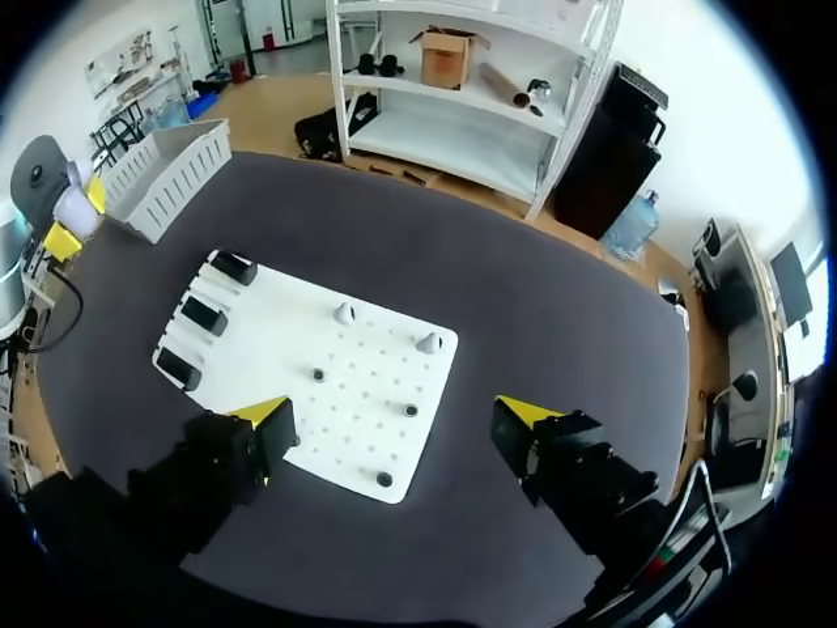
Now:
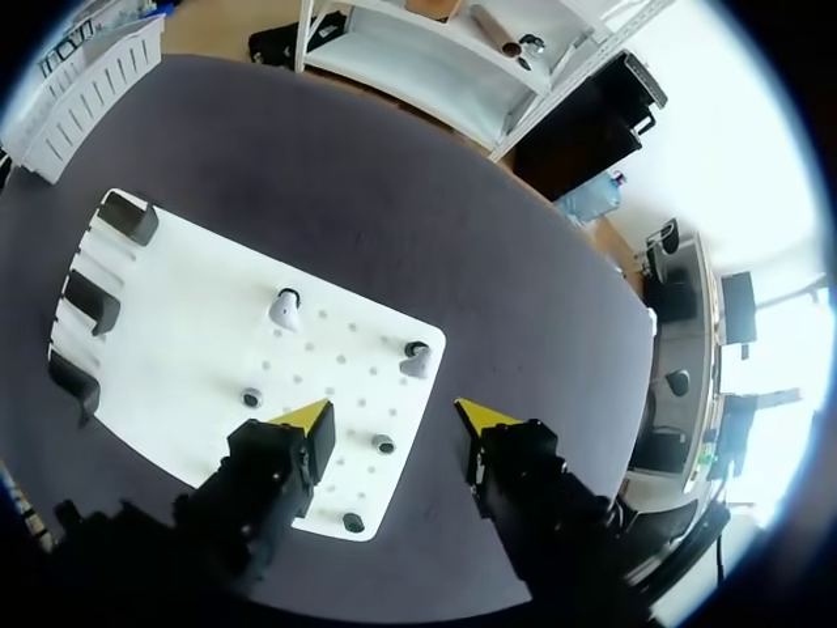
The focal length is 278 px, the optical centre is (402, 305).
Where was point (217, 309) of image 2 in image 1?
[299, 322]
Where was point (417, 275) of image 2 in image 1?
[436, 297]
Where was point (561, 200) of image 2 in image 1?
[606, 236]
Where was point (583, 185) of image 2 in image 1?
[622, 214]
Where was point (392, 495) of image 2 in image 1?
[420, 462]
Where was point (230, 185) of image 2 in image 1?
[305, 248]
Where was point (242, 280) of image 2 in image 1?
[317, 305]
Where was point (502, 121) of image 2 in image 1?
[535, 171]
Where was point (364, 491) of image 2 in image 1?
[396, 452]
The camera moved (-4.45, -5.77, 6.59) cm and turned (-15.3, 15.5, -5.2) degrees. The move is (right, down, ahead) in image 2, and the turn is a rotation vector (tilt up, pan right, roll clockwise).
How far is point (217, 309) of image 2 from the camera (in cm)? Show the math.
Same point in image 1: (299, 322)
Lens distortion: too large to triangulate
Depth ~ 13.6 cm
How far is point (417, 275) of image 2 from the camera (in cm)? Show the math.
Same point in image 1: (436, 297)
Lens distortion: small
With the camera's turn undone = (436, 297) rotated by (15.3, -15.5, 5.2) degrees = (364, 220)
Shift in y = 220 - 275 = -55 px
Pixels from centre = 220 - 305 = -85 px
Depth = (focal length * move down - pixels from centre * move ahead) / shift = (278 * (-5.77) - (-85) * 6.59) / (-55) = (-1604.06 - (-560.15)) / (-55) = -1043.91 / (-55) = 19.0 cm
